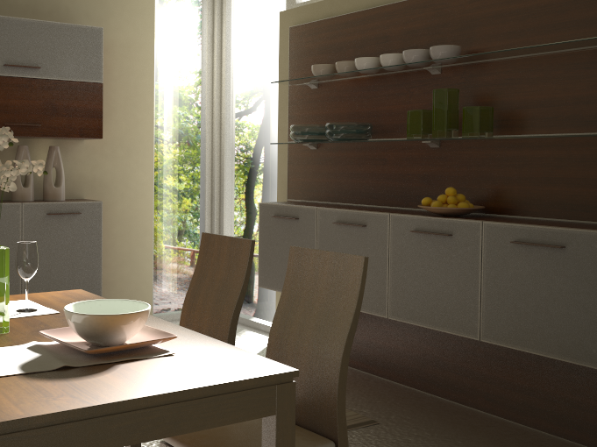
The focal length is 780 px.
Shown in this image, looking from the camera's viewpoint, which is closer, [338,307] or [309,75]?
[338,307]

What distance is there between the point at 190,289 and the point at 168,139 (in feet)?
11.0

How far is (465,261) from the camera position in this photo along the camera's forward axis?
3.82 meters

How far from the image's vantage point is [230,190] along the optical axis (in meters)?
6.39

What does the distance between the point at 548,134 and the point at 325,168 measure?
168 cm

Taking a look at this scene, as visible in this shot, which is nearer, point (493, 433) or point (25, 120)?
point (493, 433)

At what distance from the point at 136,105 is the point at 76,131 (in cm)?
74

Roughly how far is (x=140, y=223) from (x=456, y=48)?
2.97m

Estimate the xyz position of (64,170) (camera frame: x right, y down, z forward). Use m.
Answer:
(-1.71, -0.39, 5.59)

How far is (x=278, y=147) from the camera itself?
18.5 ft

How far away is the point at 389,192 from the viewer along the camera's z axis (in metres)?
4.69

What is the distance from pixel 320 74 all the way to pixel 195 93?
1802mm

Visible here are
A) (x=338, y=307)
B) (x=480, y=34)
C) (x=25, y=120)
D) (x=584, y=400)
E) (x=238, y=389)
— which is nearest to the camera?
(x=238, y=389)

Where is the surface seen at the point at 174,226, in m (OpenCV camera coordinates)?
(-1.01, 0.02, 6.32)

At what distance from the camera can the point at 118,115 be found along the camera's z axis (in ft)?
19.1

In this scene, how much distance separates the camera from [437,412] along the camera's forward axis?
419cm

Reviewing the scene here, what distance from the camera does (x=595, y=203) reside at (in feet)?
12.0

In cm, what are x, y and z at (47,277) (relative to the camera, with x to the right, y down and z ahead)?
(-171, 37, 523)

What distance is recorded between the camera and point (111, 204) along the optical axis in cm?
584

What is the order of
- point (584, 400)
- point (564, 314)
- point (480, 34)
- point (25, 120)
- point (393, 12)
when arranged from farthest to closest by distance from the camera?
1. point (25, 120)
2. point (393, 12)
3. point (480, 34)
4. point (584, 400)
5. point (564, 314)

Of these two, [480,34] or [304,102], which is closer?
[480,34]

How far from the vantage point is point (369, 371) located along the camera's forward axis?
490cm

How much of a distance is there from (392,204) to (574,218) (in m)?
1.20
